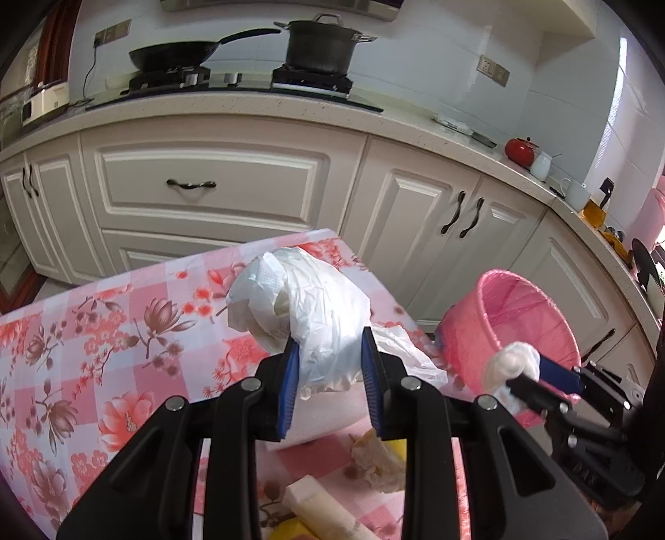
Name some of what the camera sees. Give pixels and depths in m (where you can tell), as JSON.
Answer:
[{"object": "floral tabletop", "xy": [104, 332]}, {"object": "crumpled white plastic bag", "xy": [308, 303], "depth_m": 0.098}]

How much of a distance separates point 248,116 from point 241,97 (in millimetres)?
47

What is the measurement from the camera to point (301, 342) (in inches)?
3.82

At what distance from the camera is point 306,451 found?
0.191 metres

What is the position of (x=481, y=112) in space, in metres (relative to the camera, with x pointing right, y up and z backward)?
(0.692, 0.742, -0.860)

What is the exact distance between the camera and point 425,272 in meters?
0.740

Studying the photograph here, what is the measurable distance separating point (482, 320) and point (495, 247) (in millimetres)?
544

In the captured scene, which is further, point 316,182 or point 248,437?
point 316,182

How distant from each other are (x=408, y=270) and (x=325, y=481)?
63.3 centimetres

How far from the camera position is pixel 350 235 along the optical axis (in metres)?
0.638

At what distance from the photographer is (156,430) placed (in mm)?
49

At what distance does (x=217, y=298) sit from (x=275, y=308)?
230 millimetres

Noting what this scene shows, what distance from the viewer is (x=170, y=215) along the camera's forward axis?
55.4cm

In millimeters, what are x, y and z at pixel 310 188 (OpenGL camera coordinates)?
(-46, 187, -541)

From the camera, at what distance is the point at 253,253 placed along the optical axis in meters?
0.364

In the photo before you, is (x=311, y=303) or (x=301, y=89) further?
(x=301, y=89)

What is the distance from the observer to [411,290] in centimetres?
79.4

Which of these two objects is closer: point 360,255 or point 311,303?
point 311,303
